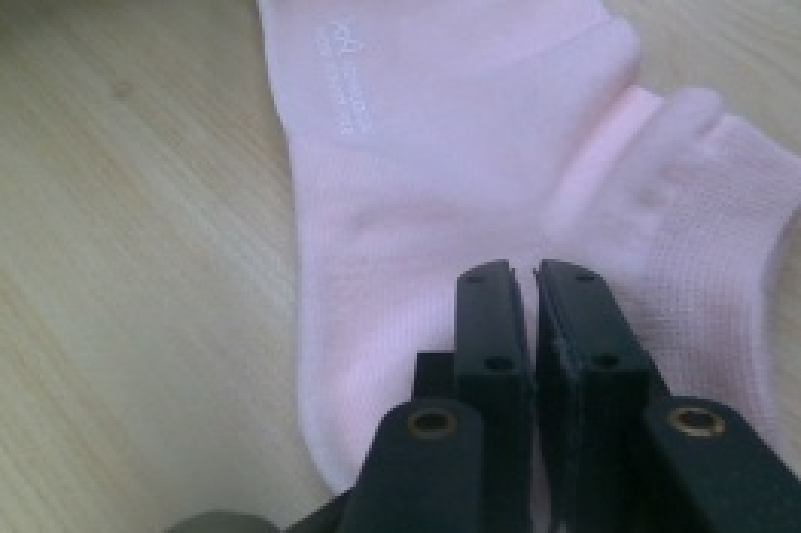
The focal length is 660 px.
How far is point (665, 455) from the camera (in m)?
0.063
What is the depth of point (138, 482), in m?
0.109
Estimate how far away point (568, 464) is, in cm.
7.4
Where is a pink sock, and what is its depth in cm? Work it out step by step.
Position in the image: (485, 147)
Endpoints: (297, 203), (782, 152)
Size in the image = √((782 - 297)² + (203 - 152)²) = 488 px
Real size ≈ 8.6 cm
Depth = focal length · real size / size in the image = 660 · 8.6 / 488 = 11.6 cm
